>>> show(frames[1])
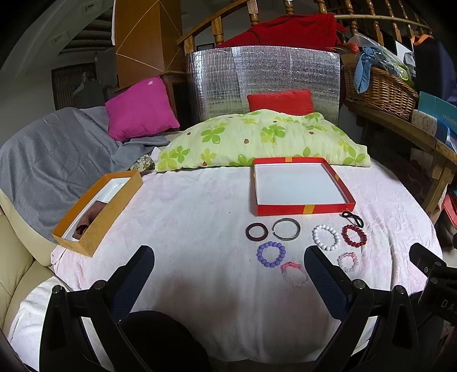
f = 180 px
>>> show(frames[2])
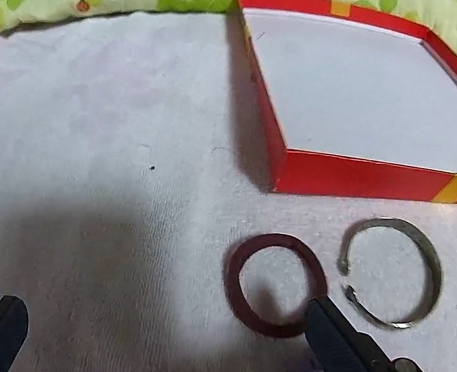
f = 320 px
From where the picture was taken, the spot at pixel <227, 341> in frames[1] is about two hundred one millimetres away.
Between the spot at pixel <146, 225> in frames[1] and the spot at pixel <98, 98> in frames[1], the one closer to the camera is the spot at pixel <146, 225> in frames[1].
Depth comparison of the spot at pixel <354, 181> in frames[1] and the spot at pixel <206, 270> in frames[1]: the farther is the spot at pixel <354, 181> in frames[1].
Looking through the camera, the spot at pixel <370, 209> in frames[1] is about three hundred seventy-eight millimetres away.
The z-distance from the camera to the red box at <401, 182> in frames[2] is one hundred sixty-nine millimetres.
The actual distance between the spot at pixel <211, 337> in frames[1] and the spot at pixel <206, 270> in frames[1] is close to one hundred thirty millimetres.
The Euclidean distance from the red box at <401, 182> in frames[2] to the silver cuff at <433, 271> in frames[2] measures fifty-five millimetres.
